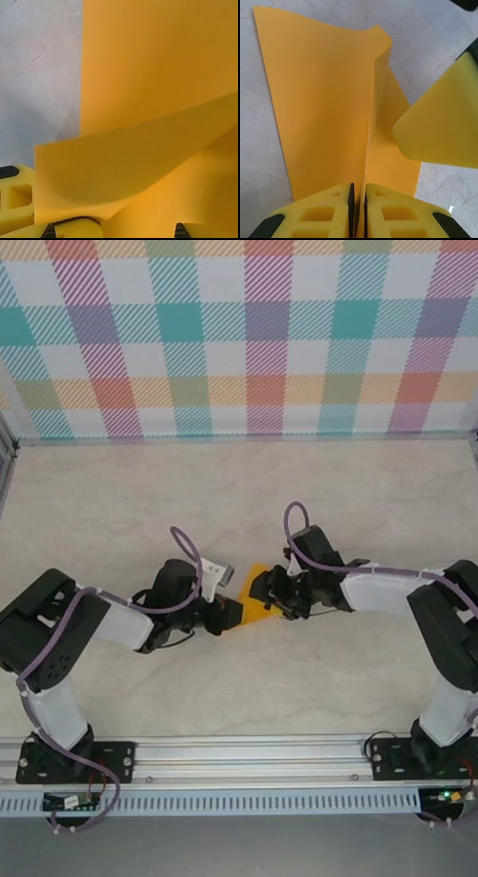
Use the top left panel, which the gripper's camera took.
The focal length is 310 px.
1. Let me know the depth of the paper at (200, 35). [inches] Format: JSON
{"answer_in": 3.4}
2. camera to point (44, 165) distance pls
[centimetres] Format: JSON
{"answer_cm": 11.0}
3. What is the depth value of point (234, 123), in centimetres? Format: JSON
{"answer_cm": 8.6}
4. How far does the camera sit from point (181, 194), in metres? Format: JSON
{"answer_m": 0.106}
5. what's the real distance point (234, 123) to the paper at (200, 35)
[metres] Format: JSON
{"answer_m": 0.026}
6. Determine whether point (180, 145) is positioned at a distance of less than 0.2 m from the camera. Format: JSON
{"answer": true}
